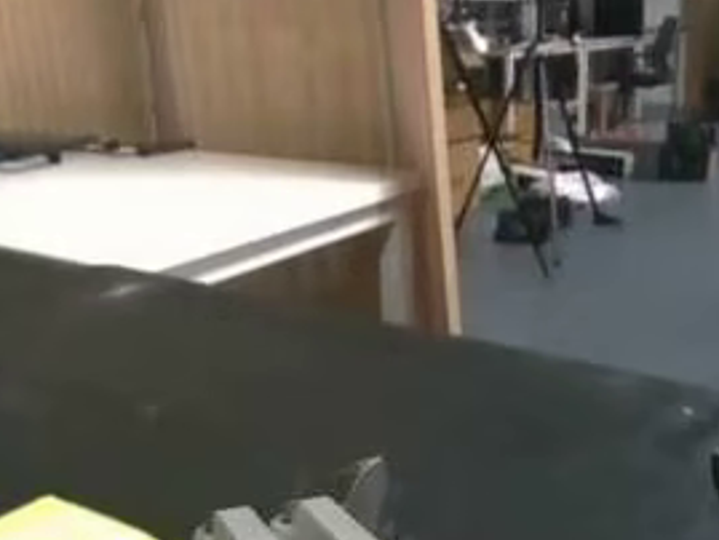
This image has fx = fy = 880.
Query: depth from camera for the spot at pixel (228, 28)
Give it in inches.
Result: 70.1in
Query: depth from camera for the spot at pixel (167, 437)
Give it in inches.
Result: 22.1in
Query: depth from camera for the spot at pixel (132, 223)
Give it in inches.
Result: 45.7in
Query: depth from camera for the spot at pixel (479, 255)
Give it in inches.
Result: 145.1in
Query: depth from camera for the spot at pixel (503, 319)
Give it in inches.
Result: 116.3in
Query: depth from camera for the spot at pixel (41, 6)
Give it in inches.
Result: 76.8in
